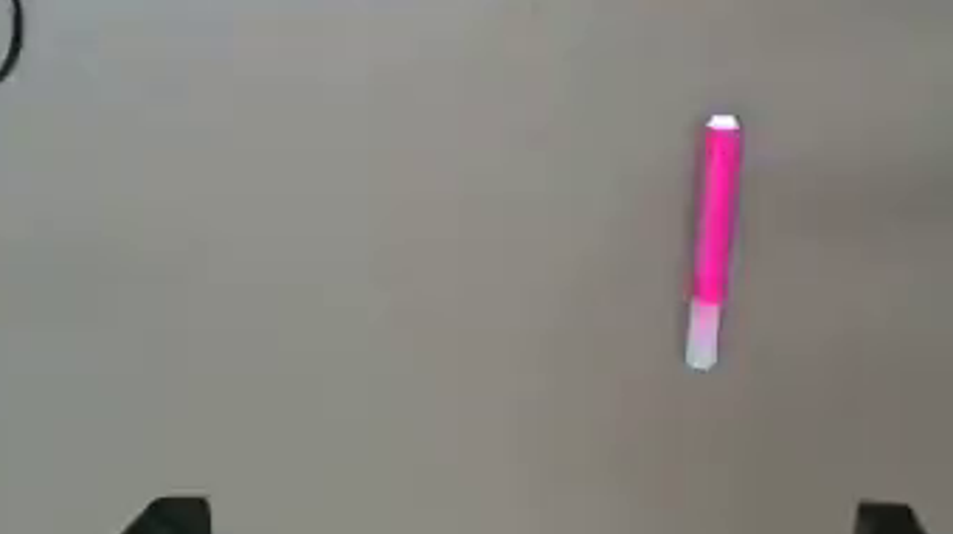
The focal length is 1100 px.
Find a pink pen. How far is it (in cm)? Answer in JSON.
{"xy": [721, 161], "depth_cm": 54.6}
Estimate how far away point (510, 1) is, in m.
0.542
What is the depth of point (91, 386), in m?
0.593
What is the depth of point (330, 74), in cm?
55.4
